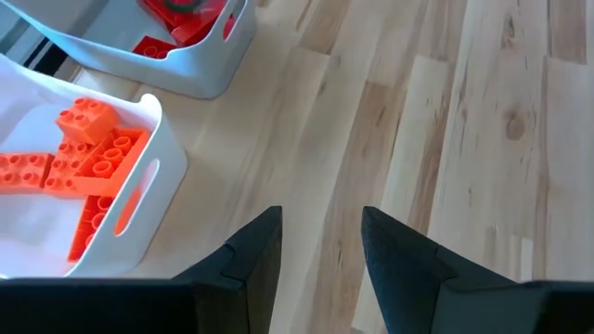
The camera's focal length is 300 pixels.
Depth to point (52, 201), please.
Looks like 26.1 centimetres.
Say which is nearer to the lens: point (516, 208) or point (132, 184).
Point (132, 184) is closer to the camera.
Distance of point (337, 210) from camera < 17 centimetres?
no
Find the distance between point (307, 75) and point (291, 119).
It comes to 5.4 centimetres.
